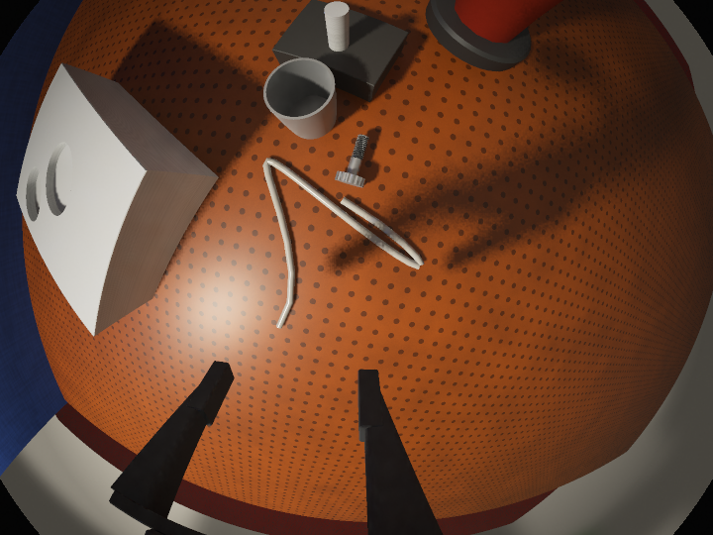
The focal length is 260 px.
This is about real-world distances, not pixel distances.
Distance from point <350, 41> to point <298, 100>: 54 mm
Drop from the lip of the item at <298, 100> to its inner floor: 48 mm
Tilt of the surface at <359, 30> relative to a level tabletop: 0°
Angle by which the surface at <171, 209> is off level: 90°
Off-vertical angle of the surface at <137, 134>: 0°
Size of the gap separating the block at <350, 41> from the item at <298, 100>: 9 mm
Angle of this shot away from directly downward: 15°
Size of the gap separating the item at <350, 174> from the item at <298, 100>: 18 mm
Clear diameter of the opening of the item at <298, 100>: 34 mm
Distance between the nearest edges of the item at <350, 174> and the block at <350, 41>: 28 mm
